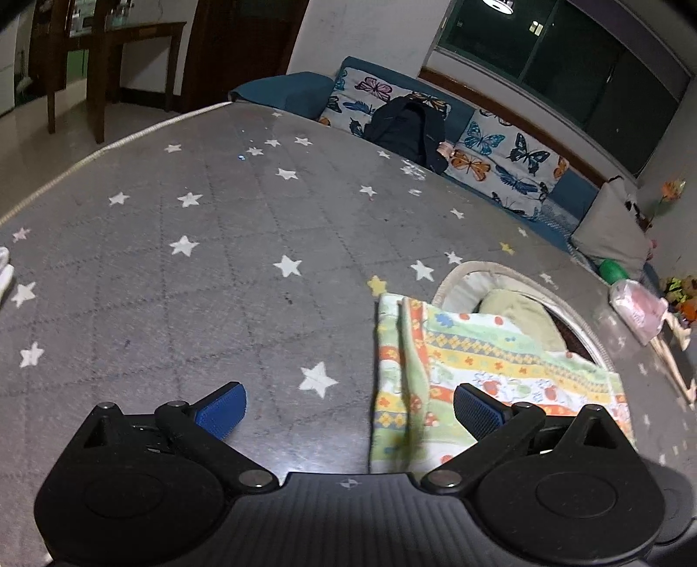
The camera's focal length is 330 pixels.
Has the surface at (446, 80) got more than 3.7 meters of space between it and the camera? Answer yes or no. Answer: no
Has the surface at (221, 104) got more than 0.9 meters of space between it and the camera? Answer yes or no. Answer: no
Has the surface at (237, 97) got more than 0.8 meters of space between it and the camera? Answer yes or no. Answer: yes
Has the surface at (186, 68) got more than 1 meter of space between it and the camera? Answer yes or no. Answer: yes
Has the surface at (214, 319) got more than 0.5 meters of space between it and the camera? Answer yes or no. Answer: no
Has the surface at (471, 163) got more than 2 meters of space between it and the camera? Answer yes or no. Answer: no
